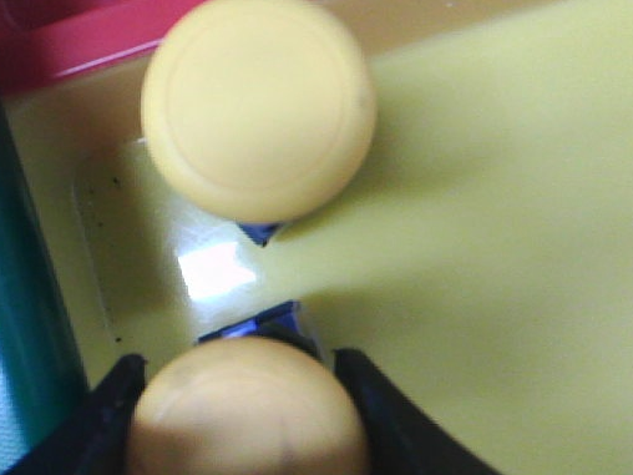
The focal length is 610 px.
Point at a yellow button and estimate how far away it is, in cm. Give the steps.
Position in the image: (258, 104)
Edges: (195, 202), (324, 9)
Size in pixels = sqrt((324 - 195)^2 + (202 - 9)^2) = 232 px
True size: about 3.8 cm
Distance from the camera = focal length * true size / size in pixels = 610 * 3.8 / 232 = 10.0 cm
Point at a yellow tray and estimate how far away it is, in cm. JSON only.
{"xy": [476, 259], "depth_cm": 17.0}
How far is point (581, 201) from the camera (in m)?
0.168
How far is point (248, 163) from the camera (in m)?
0.099
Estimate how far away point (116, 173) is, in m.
0.179
